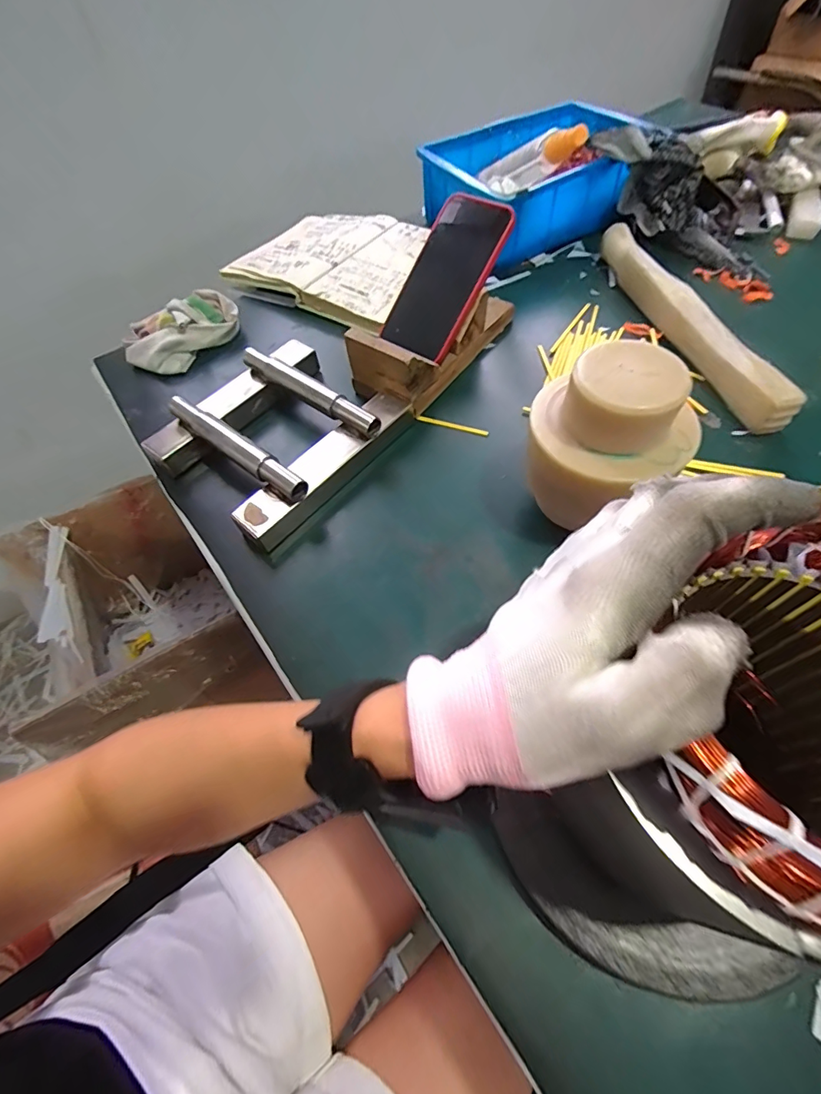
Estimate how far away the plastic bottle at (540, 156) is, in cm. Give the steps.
Endpoints: (488, 190), (589, 130)
Actual span ≈ 13.0 cm
Span in the image = sqrt((589 - 488)^2 + (190 - 130)^2) = 117 px
Focal length ≈ 450 px
Distance from the camera = focal length * actual span / span in the image = 450 * 13.0 / 117 = 50.0 cm
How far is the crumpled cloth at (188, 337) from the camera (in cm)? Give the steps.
Endpoints: (130, 365), (233, 301)
Actual span ≈ 14.3 cm
Span in the image = sqrt((233 - 130)^2 + (365 - 301)^2) = 121 px
Distance from the camera = focal length * actual span / span in the image = 450 * 14.3 / 121 = 53.2 cm
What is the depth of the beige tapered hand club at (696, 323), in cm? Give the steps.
Endpoints: (600, 243), (790, 423)
Actual span ≈ 28.0 cm
Span in the image = sqrt((790 - 600)^2 + (423 - 243)^2) = 262 px
Distance from the camera = focal length * actual span / span in the image = 450 * 28.0 / 262 = 48.1 cm
